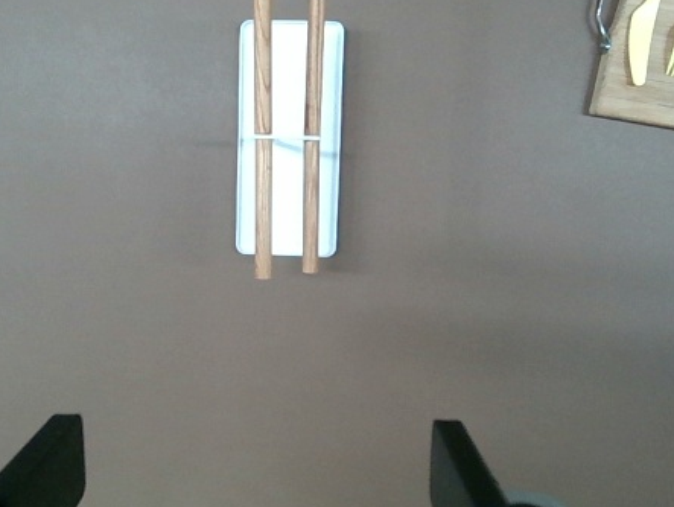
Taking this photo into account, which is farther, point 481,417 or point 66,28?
point 481,417

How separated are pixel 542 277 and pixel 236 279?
32.6 centimetres

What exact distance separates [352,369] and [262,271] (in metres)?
0.201

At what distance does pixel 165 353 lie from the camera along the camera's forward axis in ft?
2.111

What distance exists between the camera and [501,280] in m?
0.642

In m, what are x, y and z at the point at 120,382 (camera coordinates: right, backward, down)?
(-0.242, -0.648, 0.144)

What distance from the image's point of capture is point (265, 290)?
635 mm

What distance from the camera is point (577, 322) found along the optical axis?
2.137 feet

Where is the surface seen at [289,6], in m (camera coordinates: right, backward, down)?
(-0.048, -0.588, -0.251)

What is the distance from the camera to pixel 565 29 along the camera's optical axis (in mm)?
601

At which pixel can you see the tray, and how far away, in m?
[286, 184], 0.558 m

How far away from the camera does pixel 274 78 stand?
59.3cm

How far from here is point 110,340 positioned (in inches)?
25.16

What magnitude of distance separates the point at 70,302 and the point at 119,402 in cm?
12.5

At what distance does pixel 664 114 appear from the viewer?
23.82 inches

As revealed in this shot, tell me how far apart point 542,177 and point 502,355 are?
0.194 metres

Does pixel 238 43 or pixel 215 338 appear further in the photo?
pixel 215 338

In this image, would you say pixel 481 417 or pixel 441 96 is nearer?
pixel 441 96
